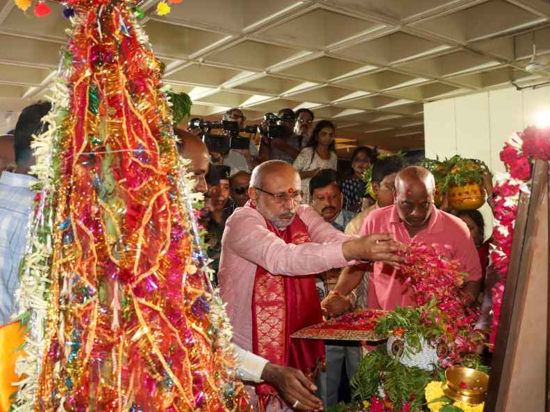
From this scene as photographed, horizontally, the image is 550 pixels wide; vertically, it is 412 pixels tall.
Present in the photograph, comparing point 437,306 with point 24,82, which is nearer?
point 437,306

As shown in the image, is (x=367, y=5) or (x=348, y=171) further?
(x=348, y=171)

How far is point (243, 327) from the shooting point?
292 centimetres

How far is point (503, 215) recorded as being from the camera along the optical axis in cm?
152

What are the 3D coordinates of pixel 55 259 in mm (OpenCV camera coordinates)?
(-532, 130, 1297)

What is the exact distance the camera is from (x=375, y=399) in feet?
7.19

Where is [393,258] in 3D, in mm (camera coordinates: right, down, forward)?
(470, 208, 2125)

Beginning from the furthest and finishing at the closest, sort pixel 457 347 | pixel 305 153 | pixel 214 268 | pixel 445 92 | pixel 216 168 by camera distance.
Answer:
pixel 445 92 > pixel 305 153 > pixel 216 168 > pixel 214 268 > pixel 457 347

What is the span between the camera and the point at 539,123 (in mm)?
1374

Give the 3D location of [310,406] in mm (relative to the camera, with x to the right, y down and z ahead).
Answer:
(132, 737, 1970)

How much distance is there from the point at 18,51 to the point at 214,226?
357 centimetres

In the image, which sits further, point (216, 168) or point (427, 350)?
point (216, 168)

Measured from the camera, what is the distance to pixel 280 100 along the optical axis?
8.75 metres

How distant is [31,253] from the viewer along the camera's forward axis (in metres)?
1.37

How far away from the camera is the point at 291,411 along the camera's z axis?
2.90 metres

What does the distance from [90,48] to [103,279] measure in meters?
0.57

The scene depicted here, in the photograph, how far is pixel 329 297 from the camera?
3368 mm

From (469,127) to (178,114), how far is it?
7592 millimetres

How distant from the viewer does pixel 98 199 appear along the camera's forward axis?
4.23 feet

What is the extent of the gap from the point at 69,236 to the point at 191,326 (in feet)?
1.24

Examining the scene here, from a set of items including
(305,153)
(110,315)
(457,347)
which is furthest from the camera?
(305,153)

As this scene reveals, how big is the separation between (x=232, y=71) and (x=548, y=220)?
6441 mm

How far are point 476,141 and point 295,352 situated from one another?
6794 millimetres
